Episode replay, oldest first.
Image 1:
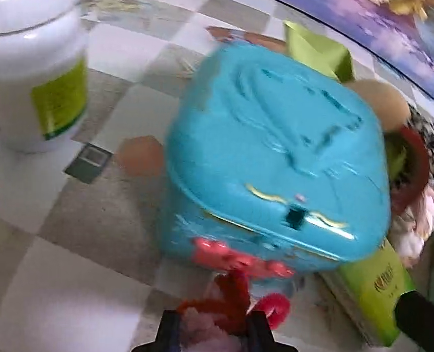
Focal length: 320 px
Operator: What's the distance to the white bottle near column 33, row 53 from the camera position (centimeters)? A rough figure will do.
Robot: 11 centimetres
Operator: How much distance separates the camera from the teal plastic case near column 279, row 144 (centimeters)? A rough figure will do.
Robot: 10 centimetres
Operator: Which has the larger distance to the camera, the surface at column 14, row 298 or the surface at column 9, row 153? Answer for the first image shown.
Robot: the surface at column 9, row 153
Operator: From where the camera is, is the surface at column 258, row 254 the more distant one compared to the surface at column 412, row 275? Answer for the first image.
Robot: no
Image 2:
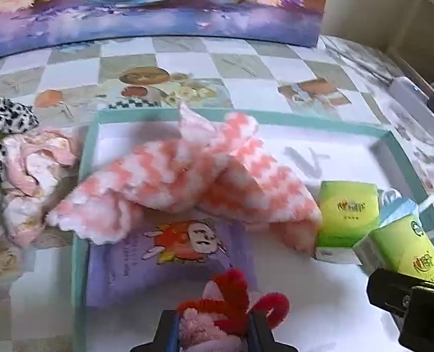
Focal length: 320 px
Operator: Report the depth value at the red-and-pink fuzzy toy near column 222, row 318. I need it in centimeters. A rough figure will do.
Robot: 11 centimetres
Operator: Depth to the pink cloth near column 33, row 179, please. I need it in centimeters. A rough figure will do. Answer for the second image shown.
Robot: 19 centimetres
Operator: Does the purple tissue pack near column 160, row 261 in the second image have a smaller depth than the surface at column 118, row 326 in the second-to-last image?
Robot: no
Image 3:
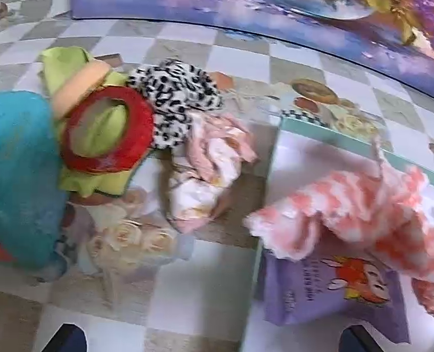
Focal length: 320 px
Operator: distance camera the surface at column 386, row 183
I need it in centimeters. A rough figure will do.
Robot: 17 centimetres
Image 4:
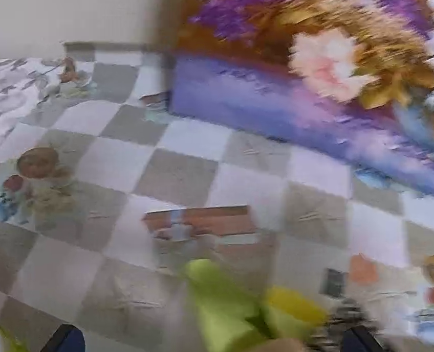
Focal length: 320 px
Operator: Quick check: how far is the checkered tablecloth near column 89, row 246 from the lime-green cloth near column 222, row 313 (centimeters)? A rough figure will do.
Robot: 14 centimetres
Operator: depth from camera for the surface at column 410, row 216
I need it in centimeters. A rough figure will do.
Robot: 29 centimetres
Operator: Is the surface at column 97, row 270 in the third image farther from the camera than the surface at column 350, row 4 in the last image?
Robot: no
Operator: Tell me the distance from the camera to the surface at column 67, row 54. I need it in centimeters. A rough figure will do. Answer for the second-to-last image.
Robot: 21 centimetres
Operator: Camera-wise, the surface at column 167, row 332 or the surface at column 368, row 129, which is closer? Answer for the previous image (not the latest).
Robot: the surface at column 167, row 332
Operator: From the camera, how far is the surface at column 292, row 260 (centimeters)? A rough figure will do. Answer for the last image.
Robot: 25 centimetres
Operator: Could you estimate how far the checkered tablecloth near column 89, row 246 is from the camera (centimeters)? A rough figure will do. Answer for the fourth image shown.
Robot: 24 centimetres
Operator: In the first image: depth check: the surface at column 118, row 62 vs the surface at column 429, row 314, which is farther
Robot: the surface at column 118, row 62
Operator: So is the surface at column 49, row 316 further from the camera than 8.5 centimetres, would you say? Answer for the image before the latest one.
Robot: yes
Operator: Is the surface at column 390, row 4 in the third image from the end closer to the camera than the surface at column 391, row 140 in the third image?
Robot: no
